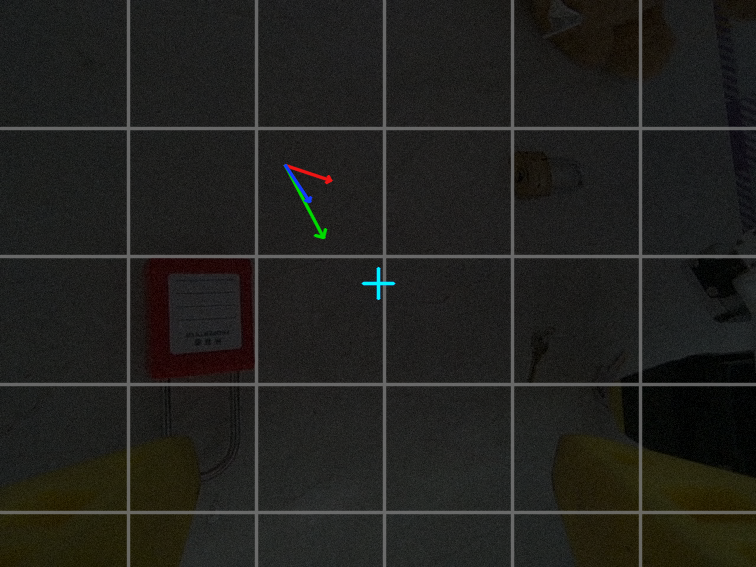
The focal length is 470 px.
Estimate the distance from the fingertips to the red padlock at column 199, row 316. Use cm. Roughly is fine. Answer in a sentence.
The red padlock at column 199, row 316 sits 11 cm from the gripper's fingertips.

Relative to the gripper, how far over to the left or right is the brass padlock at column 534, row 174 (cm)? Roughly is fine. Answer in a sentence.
The lateral move that lines the hand up with the brass padlock at column 534, row 174 is 11 cm to the right.

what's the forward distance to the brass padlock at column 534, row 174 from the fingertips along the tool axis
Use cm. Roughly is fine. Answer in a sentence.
The forward distance from the fingertips along the gripper's axis to the brass padlock at column 534, row 174 is 23 cm.

